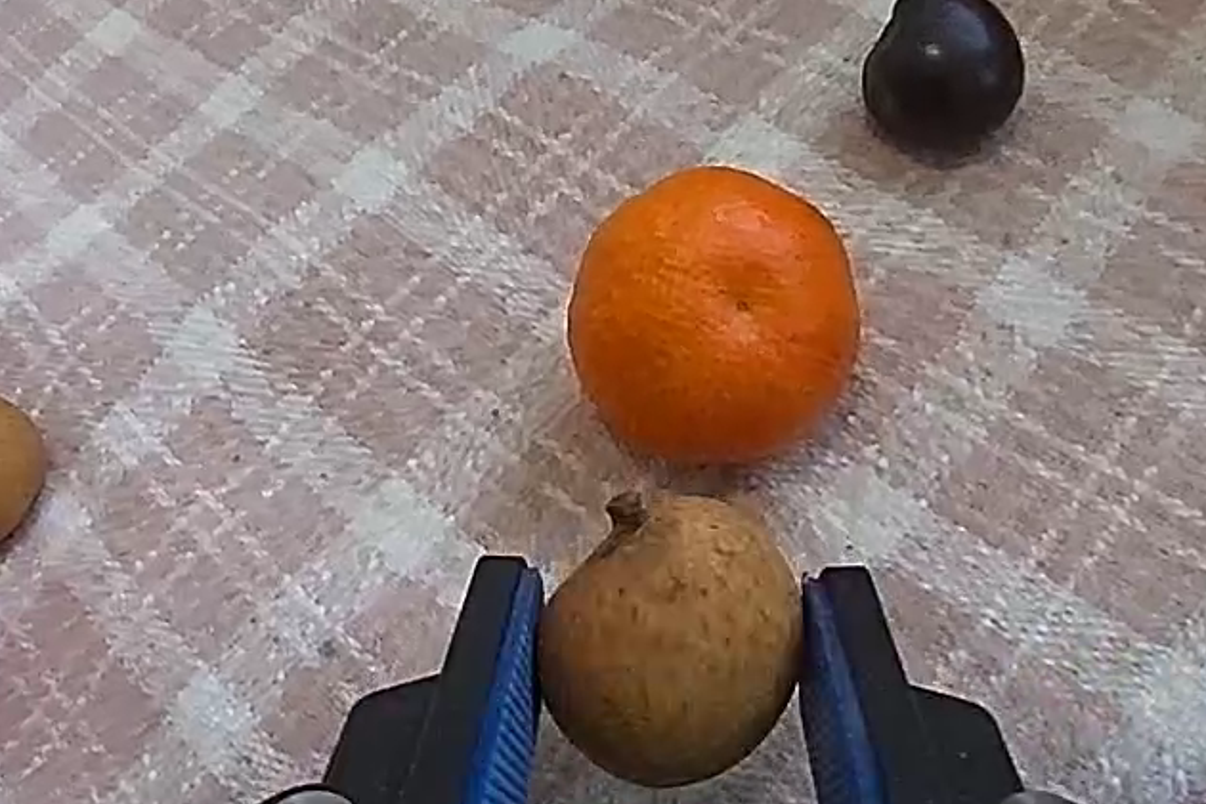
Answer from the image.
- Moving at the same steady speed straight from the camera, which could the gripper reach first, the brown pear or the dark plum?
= the brown pear
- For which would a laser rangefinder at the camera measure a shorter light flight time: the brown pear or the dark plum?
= the brown pear
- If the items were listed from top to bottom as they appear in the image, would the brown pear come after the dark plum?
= yes
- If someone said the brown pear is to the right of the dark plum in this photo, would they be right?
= no
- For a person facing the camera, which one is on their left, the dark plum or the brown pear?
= the dark plum
